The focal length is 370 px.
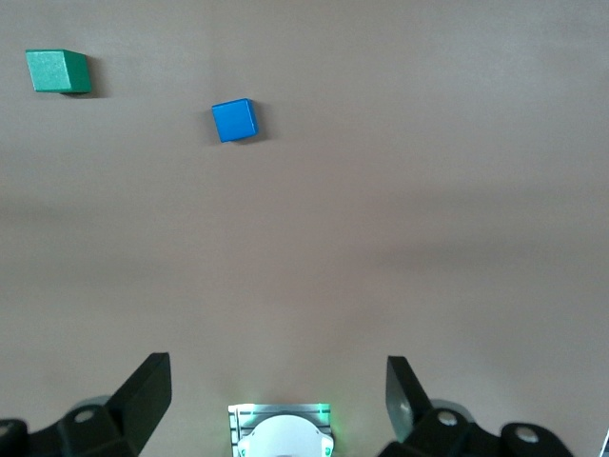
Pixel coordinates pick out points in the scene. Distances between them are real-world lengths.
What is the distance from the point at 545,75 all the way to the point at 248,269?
53.5 centimetres

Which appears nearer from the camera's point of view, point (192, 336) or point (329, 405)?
point (192, 336)

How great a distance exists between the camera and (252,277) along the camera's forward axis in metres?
0.616

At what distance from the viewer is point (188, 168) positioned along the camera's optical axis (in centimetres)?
55.9

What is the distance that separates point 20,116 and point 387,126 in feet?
1.761

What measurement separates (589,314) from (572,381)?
0.145m

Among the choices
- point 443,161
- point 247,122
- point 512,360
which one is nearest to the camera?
point 247,122

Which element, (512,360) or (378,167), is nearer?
(378,167)

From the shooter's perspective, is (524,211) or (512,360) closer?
(524,211)

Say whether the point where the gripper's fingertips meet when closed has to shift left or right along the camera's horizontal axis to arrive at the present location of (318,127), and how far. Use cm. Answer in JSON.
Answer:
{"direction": "right", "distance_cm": 2.7}

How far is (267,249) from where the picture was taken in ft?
1.973

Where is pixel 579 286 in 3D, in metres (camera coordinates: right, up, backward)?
(0.474, -0.098, -0.636)

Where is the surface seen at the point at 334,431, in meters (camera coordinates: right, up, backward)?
(0.054, -0.399, -0.723)

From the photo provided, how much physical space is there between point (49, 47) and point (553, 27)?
0.701 metres

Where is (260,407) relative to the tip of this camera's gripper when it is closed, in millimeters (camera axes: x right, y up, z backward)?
(-79, -280, -537)

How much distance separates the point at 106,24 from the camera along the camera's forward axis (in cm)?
49.7

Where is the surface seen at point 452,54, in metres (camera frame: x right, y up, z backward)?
(0.206, 0.249, -0.518)

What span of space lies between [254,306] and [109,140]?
344 millimetres

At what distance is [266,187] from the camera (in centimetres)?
57.0

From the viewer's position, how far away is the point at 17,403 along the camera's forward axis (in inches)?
26.97

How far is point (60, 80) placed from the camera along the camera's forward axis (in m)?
0.467

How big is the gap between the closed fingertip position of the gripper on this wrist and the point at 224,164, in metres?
0.440

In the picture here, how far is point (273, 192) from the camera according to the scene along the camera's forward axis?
0.573 metres

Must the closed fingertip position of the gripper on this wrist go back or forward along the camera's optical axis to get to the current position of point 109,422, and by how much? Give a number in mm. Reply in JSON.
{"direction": "back", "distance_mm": 58}

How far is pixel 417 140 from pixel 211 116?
12.09 inches

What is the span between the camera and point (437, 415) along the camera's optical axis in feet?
0.346

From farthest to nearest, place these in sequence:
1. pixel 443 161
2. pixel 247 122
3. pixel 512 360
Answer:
pixel 512 360, pixel 443 161, pixel 247 122
